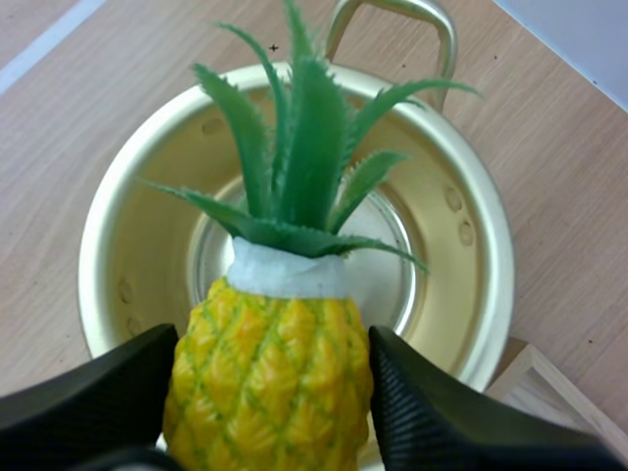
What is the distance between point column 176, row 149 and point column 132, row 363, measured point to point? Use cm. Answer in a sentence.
Point column 176, row 149 and point column 132, row 363 sit about 9.6 centimeters from each other.
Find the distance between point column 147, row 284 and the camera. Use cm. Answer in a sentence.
Point column 147, row 284 sits 16.9 centimeters from the camera.
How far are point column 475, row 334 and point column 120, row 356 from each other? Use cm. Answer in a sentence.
Measured point to point, point column 475, row 334 and point column 120, row 356 are 11.6 centimeters apart.
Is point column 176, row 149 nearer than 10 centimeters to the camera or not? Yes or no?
No
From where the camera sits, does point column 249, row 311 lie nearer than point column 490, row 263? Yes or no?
Yes
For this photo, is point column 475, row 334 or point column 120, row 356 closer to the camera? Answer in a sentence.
The nearer to the camera, of point column 475, row 334 and point column 120, row 356, is point column 120, row 356.
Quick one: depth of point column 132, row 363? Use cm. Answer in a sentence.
Seen from the camera, point column 132, row 363 lies at a depth of 9.2 centimeters.
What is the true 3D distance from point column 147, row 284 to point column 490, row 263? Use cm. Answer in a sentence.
Measured point to point, point column 147, row 284 and point column 490, row 263 are 14.3 centimeters apart.
